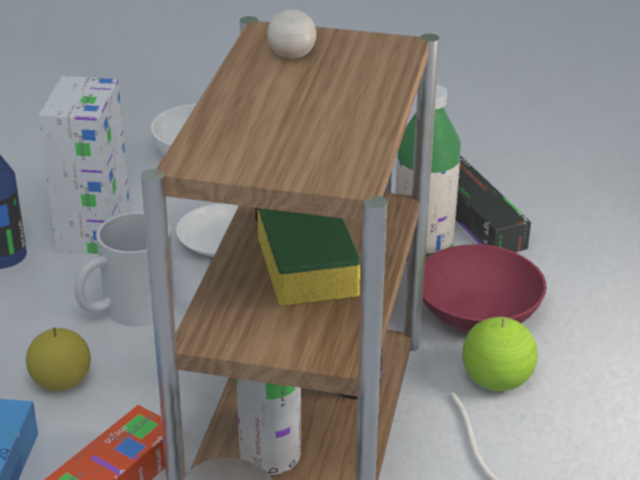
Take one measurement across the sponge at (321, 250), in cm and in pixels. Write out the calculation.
True size ≈ 7.7 cm
Edges: (265, 257), (354, 246)
Size in pixels = sqrt((354 - 265)^2 + (257 - 246)^2) = 90 px
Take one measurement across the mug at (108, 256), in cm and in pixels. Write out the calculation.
True size ≈ 10.2 cm
Edges: (106, 221), (114, 321)
Size in pixels = sqrt((114 - 106)^2 + (321 - 221)^2) = 100 px
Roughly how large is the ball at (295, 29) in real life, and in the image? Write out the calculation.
True size ≈ 3.9 cm
Edges: (275, 50), (308, 17)
Size in pixels = sqrt((308 - 275)^2 + (50 - 17)^2) = 47 px
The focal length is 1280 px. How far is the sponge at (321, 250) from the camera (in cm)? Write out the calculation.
Distance from the camera = focal length * true size / size in pixels = 1280 * 7.7 / 90 = 109.5 cm
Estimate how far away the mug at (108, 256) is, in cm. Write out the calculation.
Distance from the camera = focal length * true size / size in pixels = 1280 * 10.2 / 100 = 130.6 cm
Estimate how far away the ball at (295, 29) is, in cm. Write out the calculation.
Distance from the camera = focal length * true size / size in pixels = 1280 * 3.9 / 47 = 106.2 cm
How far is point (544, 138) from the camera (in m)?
1.62
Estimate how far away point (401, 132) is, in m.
0.97
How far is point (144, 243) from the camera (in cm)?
132.6
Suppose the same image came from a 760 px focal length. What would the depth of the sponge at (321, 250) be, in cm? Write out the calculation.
Distance from the camera = focal length * true size / size in pixels = 760 * 7.7 / 90 = 65.0 cm
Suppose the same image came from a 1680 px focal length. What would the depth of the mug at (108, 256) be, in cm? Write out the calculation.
Distance from the camera = focal length * true size / size in pixels = 1680 * 10.2 / 100 = 171.4 cm
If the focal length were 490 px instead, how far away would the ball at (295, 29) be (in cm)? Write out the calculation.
Distance from the camera = focal length * true size / size in pixels = 490 * 3.9 / 47 = 40.7 cm
